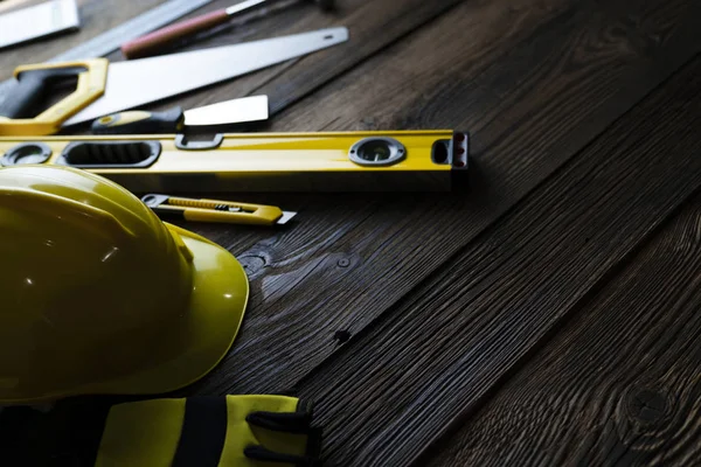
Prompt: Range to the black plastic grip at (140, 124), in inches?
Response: 54.7

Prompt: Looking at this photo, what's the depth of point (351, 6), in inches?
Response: 62.1

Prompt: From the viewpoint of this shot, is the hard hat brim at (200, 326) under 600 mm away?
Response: No

